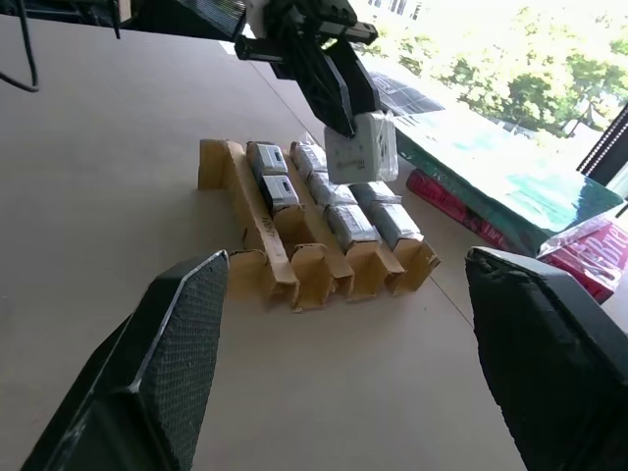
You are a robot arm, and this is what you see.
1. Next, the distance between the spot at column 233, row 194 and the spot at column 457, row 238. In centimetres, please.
around 23.2 cm
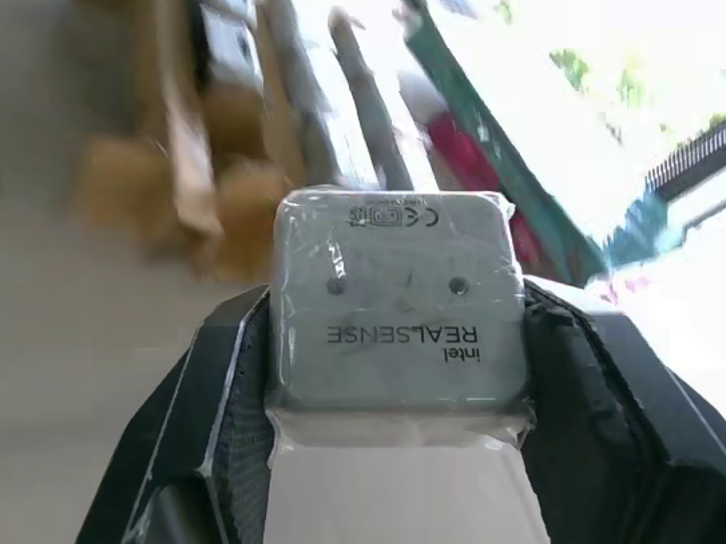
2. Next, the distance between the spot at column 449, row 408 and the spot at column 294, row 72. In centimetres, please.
around 20.1 cm
